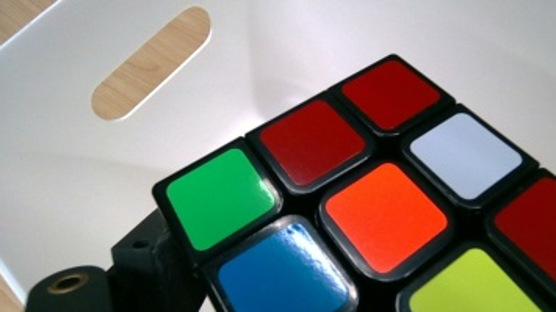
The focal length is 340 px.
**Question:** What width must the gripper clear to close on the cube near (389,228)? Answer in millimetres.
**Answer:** 22

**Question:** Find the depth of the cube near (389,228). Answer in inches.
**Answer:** 2.7

